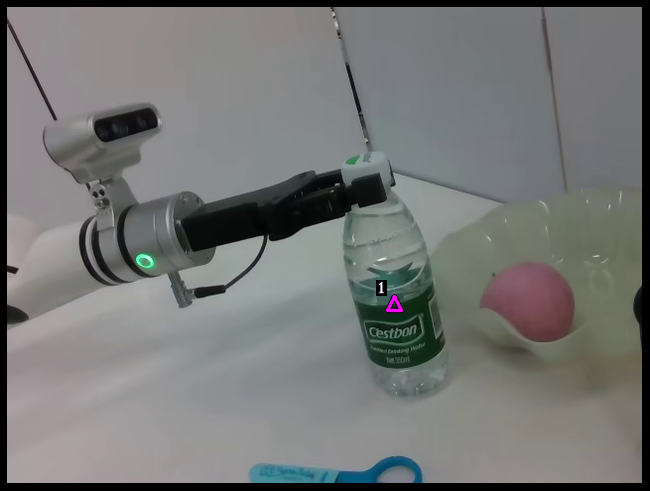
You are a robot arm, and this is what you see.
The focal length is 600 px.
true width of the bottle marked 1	5.6 centimetres
